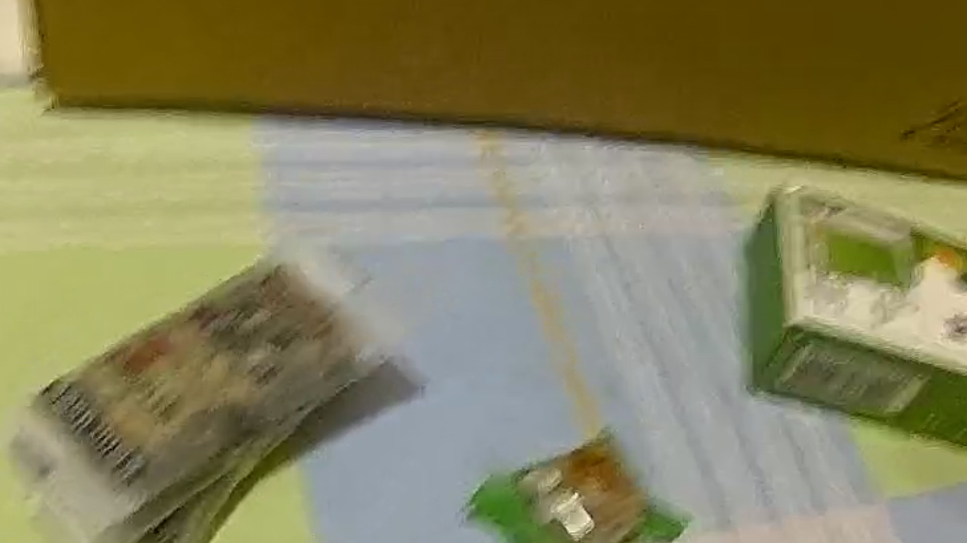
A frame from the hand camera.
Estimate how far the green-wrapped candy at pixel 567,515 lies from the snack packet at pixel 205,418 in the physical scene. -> about 3.1 in
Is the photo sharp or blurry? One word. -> Blurry
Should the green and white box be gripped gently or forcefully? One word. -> Gently
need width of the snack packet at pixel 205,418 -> about 1.7 in
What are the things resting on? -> They are on a surface with a pale green and blue checked pattern.
